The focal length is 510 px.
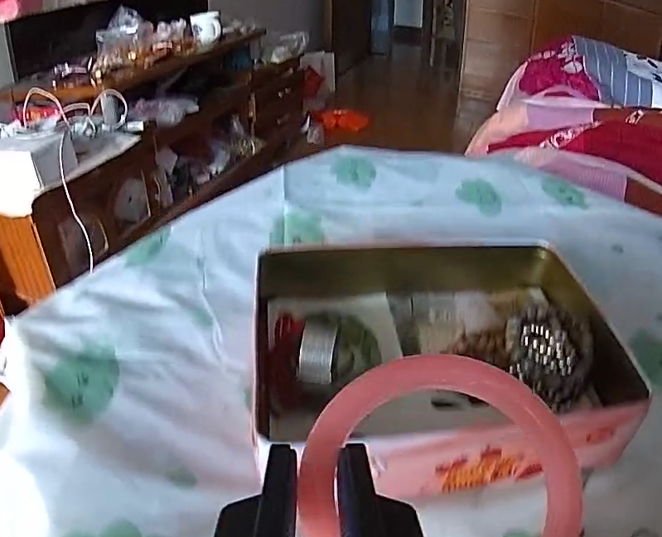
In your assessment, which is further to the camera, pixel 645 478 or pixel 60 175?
pixel 60 175

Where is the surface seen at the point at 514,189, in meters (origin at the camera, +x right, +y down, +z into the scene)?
(0.179, -0.080, 0.475)

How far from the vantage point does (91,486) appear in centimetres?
19.7

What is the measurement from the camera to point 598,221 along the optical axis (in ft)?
1.423

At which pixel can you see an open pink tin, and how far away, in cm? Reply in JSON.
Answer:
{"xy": [506, 462], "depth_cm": 21.2}

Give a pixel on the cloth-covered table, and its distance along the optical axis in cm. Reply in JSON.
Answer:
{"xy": [158, 353], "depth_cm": 28.2}

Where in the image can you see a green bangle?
[363,341]

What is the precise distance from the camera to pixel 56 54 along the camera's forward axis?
47.79 inches

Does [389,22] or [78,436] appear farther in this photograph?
[389,22]

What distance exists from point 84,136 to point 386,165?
93.6 centimetres

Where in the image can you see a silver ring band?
[317,351]

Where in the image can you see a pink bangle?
(548, 462)

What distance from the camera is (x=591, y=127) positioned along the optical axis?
819mm

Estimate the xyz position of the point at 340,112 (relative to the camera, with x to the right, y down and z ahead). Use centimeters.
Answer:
(5.2, -75.9, 239.9)

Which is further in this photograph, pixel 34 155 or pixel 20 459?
pixel 34 155

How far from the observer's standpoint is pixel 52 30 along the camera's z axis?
3.816 ft

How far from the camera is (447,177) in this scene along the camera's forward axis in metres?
0.489

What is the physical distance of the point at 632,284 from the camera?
362 millimetres

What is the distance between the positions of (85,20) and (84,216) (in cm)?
65.7

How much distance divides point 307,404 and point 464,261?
0.478ft

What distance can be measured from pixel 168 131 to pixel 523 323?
50.65 inches

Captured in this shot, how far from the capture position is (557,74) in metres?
1.229
